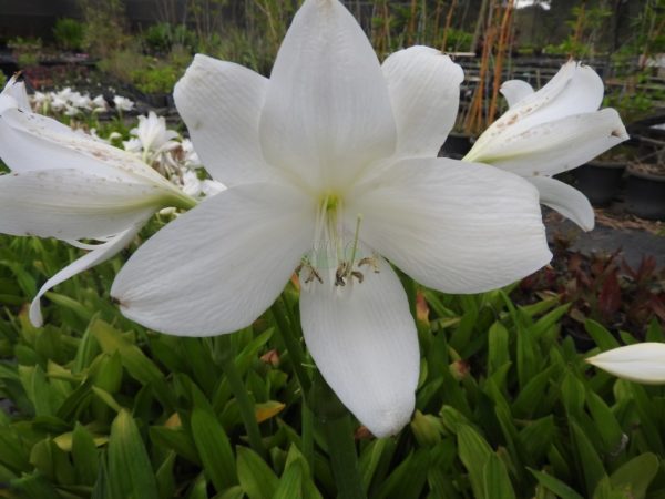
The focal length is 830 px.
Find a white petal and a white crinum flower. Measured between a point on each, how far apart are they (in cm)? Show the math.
White petal: at (217, 262), depth ≈ 35.2 cm
White crinum flower: at (553, 136), depth ≈ 37.8 cm
Gap in the image plane ≈ 15.9 cm
Depth gap = 37.8 − 35.2 = 2.6 cm
Straight-line distance = √(gap in the image plane² + depth gap²) = √(15.9² + 2.6²) = 16.1 cm
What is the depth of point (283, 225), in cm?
37.2
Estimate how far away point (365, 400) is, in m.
0.35
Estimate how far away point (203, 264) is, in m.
0.35
